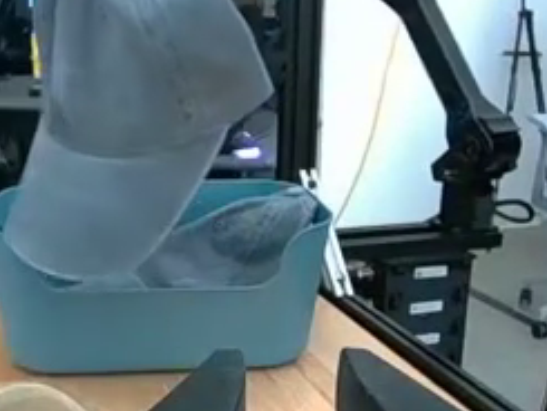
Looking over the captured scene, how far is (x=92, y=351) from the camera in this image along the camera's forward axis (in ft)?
1.74

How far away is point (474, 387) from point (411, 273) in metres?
0.35

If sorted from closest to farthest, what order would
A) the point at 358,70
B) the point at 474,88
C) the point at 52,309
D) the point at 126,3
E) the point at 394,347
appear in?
the point at 126,3 → the point at 52,309 → the point at 394,347 → the point at 474,88 → the point at 358,70

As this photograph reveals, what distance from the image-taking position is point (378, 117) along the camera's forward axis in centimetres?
360.7

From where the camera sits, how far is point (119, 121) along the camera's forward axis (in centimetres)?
41.3

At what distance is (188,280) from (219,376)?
0.46 metres

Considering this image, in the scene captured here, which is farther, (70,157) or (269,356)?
(269,356)

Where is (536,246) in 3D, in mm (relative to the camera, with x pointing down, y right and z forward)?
(219, 1344, 3820)

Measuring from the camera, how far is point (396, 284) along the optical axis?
2.912 ft

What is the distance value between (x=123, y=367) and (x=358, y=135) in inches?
123.95

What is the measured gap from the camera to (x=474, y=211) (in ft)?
3.04

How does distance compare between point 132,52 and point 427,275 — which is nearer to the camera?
point 132,52

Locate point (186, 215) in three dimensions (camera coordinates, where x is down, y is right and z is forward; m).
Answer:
(0.010, -0.084, 0.685)

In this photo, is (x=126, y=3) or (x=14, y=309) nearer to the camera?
(x=126, y=3)

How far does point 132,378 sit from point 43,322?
8.0 centimetres

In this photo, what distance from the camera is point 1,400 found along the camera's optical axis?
1.244 ft

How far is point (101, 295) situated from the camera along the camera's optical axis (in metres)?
0.51

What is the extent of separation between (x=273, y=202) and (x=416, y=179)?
3158 millimetres

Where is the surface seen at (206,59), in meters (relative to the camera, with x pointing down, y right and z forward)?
(-0.079, -0.037, 0.400)

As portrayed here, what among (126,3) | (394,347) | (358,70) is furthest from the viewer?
(358,70)

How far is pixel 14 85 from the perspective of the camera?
1345 mm

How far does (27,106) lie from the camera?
118.8 cm

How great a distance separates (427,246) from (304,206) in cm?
35.2
